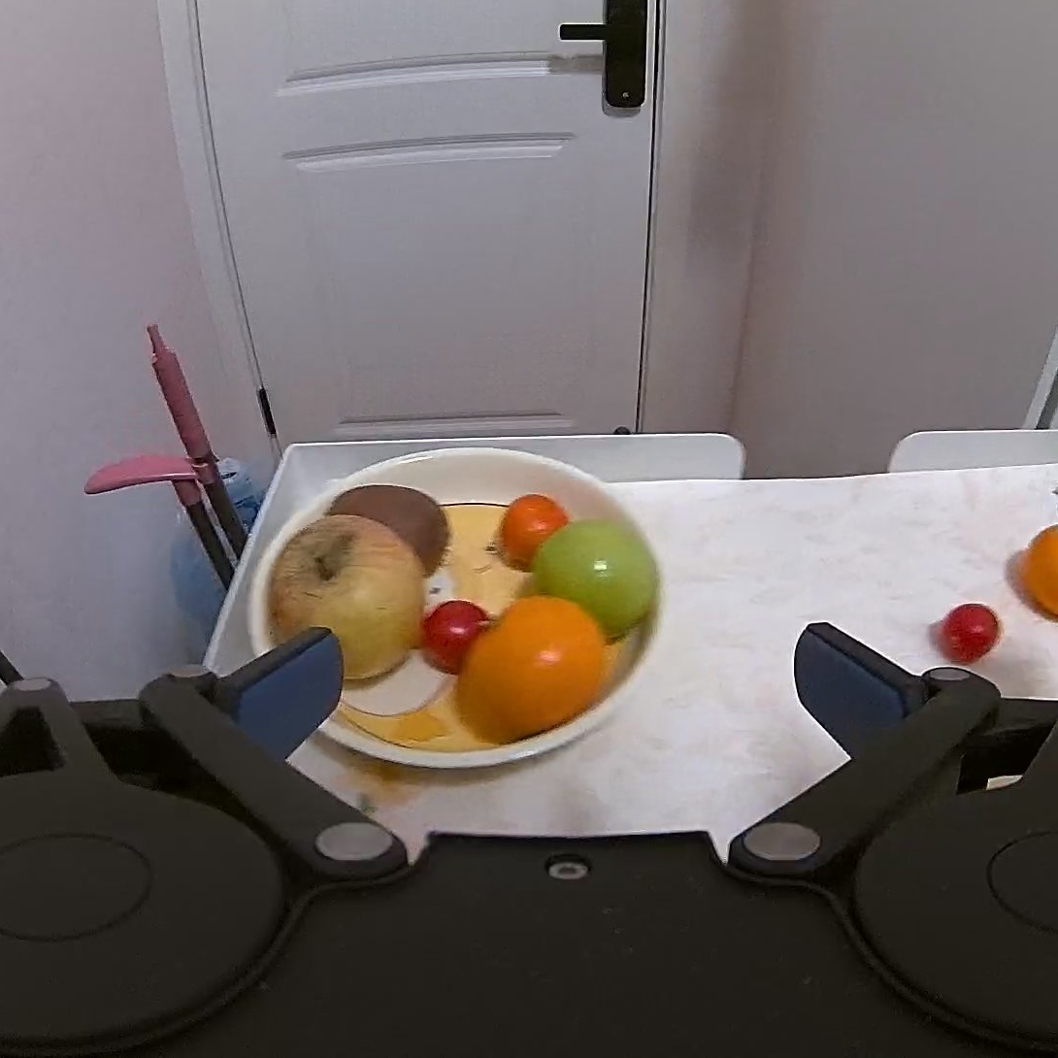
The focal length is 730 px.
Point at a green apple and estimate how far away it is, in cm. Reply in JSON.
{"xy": [597, 565], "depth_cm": 32.0}
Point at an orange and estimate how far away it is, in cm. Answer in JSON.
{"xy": [538, 666], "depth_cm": 27.3}
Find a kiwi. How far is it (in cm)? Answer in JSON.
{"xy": [419, 516], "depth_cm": 36.4}
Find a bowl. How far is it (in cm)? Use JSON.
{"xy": [451, 477], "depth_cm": 41.4}
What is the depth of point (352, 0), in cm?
94.9
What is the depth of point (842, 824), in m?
0.061
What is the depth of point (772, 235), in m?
1.156
